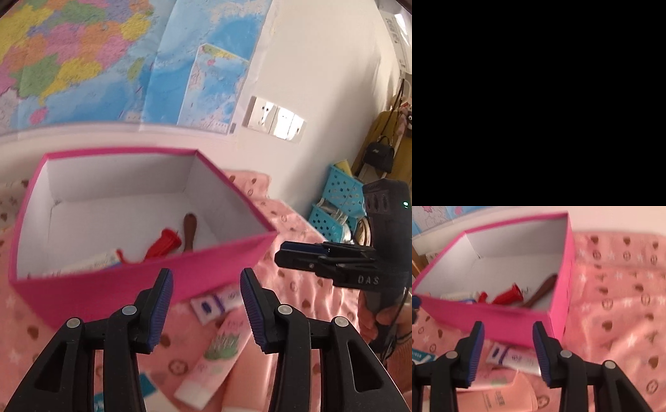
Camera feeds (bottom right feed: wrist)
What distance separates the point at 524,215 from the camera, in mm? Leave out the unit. 326
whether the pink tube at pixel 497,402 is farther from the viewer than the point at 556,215 No.
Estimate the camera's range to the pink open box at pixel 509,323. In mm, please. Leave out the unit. 172
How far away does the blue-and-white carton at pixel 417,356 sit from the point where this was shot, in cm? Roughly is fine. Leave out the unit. 22
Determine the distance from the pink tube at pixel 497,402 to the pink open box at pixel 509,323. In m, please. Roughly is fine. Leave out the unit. 0.11
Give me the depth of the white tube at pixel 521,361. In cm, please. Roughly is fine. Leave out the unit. 20
